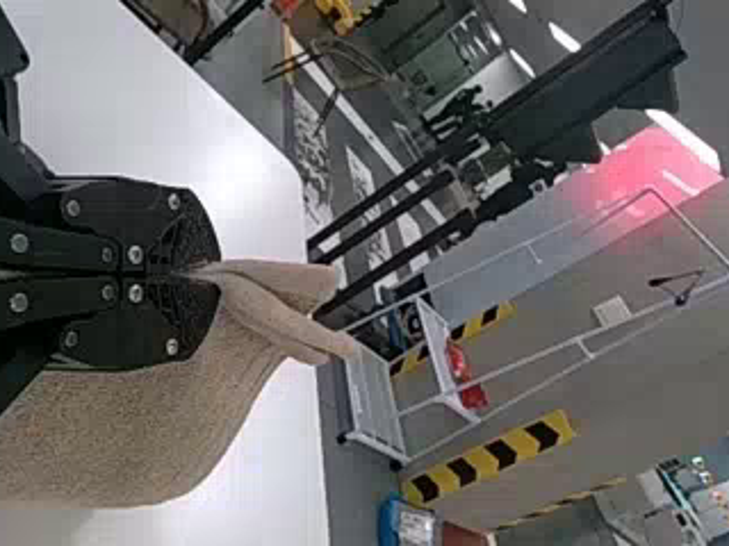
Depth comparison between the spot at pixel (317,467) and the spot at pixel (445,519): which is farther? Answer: spot at pixel (445,519)
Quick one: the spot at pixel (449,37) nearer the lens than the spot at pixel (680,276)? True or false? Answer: false
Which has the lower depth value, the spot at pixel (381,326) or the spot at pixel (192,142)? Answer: spot at pixel (192,142)
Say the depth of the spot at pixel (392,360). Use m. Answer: 2.63
